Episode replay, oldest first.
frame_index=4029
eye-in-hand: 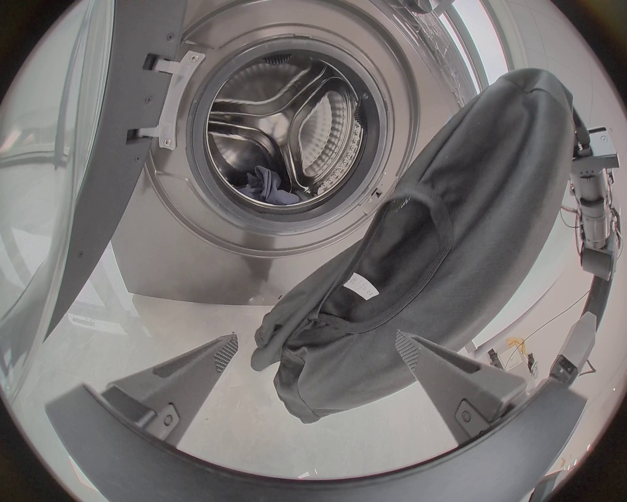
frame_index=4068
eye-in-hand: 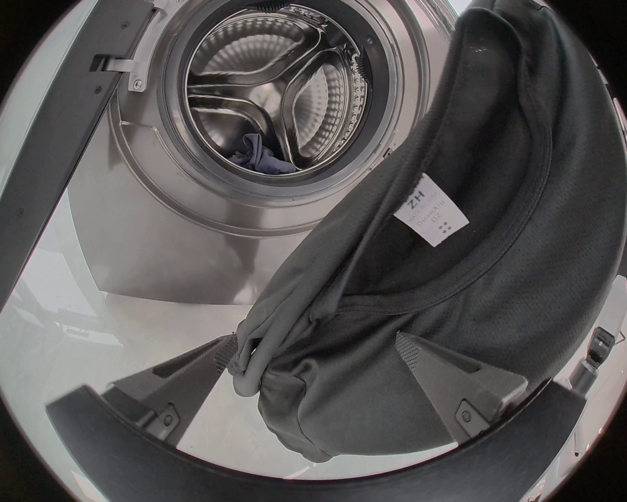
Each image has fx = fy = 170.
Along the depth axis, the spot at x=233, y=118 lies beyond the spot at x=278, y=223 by 5.3 cm.
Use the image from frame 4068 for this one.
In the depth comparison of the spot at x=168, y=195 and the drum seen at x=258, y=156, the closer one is the spot at x=168, y=195.
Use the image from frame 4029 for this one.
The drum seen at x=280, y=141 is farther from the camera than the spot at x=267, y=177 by 8.9 cm.
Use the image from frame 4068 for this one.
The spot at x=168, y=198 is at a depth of 18.5 cm.
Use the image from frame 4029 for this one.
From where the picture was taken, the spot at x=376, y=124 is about 23.8 cm away.
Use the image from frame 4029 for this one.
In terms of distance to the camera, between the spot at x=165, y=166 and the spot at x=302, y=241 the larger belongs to the spot at x=302, y=241.
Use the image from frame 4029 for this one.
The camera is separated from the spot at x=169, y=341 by 30.2 cm.
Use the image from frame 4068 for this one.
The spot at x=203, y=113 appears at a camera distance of 30.9 cm.
